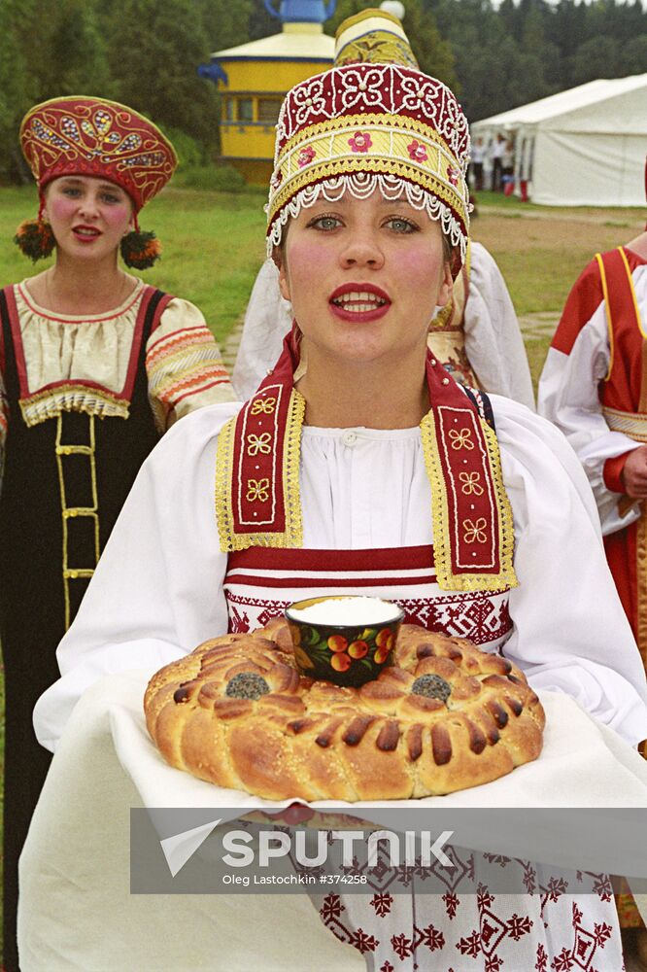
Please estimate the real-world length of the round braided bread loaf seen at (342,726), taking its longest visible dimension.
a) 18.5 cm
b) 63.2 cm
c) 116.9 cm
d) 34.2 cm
d)
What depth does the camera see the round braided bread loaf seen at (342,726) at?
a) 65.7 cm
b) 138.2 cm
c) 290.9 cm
b)
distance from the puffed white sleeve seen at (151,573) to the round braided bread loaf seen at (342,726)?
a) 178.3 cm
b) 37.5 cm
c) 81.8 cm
b)
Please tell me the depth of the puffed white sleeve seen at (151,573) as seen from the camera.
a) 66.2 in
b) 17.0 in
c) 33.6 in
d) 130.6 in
a)
